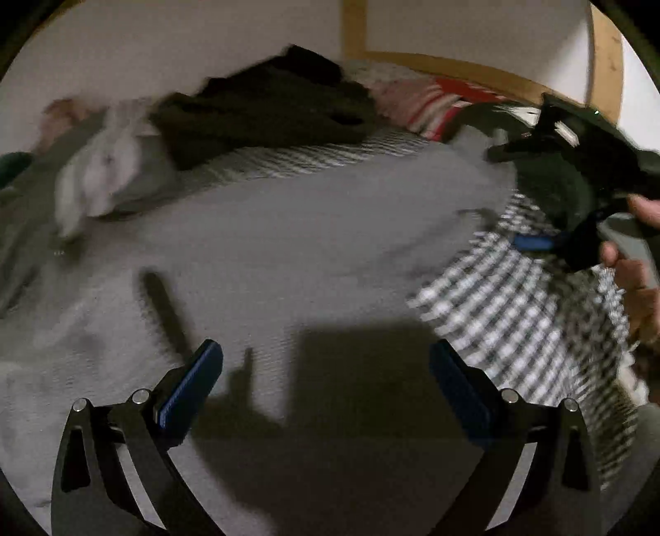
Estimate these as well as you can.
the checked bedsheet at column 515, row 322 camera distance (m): 0.156
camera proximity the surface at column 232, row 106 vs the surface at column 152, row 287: surface at column 152, row 287
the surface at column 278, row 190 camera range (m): 0.266
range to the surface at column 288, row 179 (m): 0.285
